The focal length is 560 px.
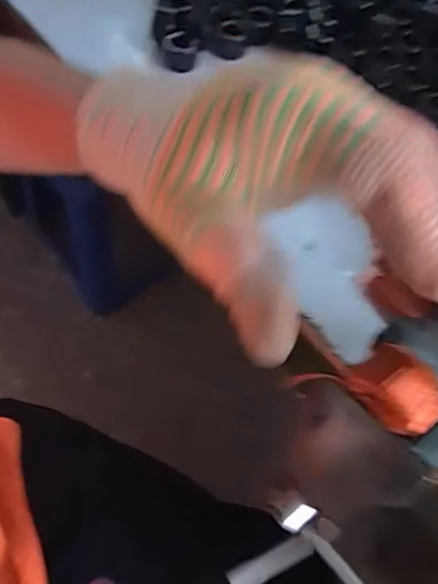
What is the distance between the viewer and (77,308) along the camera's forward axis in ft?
3.669

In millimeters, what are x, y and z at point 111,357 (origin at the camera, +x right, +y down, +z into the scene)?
(-222, 138, 1093)

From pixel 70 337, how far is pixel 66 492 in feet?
2.111

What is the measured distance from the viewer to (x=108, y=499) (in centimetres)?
48.4

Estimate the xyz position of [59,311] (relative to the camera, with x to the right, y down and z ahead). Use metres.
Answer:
(-0.336, 0.045, 1.113)

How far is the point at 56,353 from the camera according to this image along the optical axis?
3.547ft

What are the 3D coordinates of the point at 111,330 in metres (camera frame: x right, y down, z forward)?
(-0.225, 0.084, 1.110)

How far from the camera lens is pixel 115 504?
1.585 ft

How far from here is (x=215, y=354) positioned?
1.094m

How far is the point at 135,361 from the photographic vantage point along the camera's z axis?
3.589 ft

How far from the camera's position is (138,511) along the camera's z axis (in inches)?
19.06

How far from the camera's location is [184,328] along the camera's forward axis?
43.69 inches

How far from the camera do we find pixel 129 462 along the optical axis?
497 millimetres
